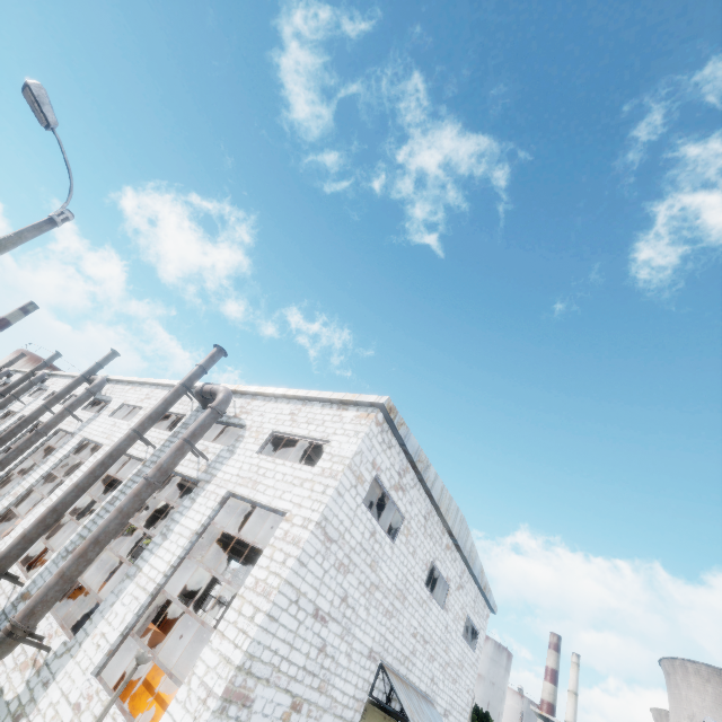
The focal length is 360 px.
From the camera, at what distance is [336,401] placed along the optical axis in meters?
13.0

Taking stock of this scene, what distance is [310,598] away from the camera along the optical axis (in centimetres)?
948

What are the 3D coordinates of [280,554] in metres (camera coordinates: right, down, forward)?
(-2.08, 5.00, 9.32)

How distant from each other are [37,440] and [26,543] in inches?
396

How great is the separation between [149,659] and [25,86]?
38.4ft

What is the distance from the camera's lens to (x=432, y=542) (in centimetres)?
1544

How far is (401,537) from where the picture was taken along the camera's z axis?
43.5ft

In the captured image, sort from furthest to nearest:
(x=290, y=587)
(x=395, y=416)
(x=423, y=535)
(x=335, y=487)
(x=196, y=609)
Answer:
(x=196, y=609) > (x=423, y=535) > (x=395, y=416) > (x=335, y=487) > (x=290, y=587)

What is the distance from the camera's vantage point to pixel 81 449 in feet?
66.9

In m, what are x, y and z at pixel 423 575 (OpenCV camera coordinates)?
(2.56, 8.79, 14.77)

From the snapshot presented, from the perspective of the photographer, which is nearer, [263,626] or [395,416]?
[263,626]

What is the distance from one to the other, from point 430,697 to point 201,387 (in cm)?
1647

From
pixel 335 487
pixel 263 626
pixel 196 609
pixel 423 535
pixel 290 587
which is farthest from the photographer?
pixel 196 609

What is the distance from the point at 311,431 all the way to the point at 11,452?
18.4 m

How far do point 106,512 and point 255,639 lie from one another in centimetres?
929

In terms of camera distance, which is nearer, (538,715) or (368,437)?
(368,437)

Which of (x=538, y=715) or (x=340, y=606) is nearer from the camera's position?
(x=340, y=606)

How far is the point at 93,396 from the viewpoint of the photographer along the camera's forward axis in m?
24.5

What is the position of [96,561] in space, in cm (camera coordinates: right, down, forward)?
(-985, 745, 1344)

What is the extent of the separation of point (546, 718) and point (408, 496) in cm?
3685

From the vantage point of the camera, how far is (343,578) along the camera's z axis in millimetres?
10578

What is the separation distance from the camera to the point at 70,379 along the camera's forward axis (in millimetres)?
29953

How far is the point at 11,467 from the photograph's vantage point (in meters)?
20.9
